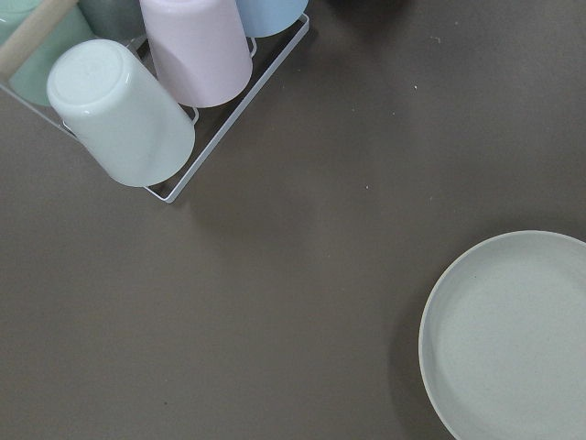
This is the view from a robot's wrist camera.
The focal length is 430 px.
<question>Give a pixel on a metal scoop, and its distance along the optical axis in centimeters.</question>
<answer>Can't see any metal scoop</answer>
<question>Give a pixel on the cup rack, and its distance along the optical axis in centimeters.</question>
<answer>[218, 137], 40.9 cm</answer>
